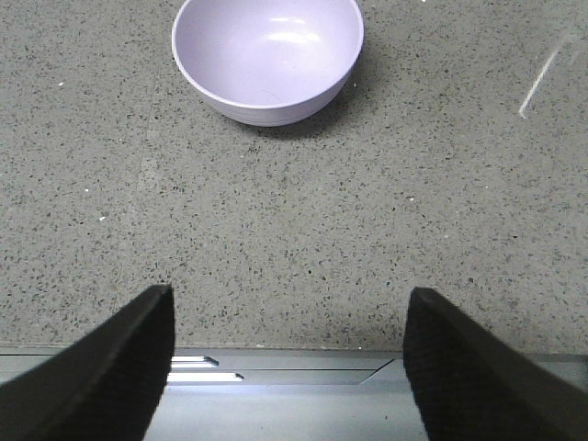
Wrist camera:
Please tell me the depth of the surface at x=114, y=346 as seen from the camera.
8.5 centimeters

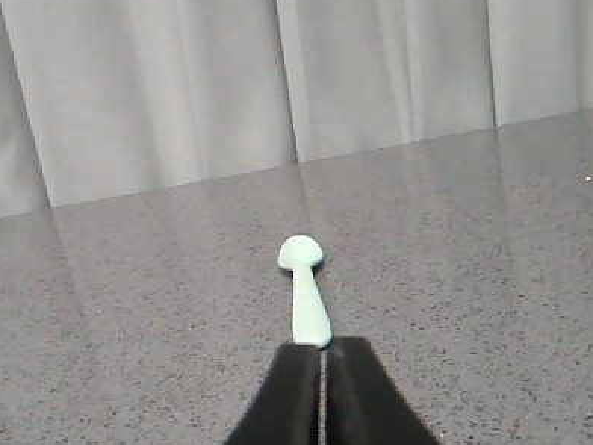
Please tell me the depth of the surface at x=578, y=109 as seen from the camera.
84.5 centimeters

